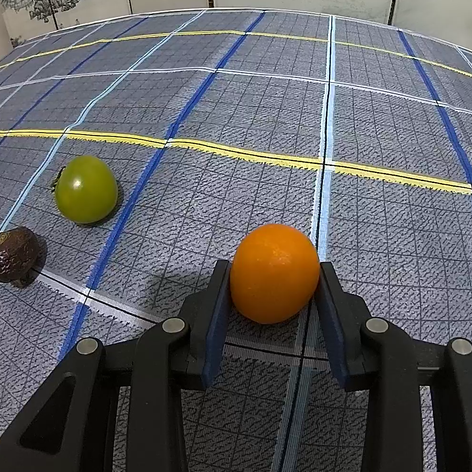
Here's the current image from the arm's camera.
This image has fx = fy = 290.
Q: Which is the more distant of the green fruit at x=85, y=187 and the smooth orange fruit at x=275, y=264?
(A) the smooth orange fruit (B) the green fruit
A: B
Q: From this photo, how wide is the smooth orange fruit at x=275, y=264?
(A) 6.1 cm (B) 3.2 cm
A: B
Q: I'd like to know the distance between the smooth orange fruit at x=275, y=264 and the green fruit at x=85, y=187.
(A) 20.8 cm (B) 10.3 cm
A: B
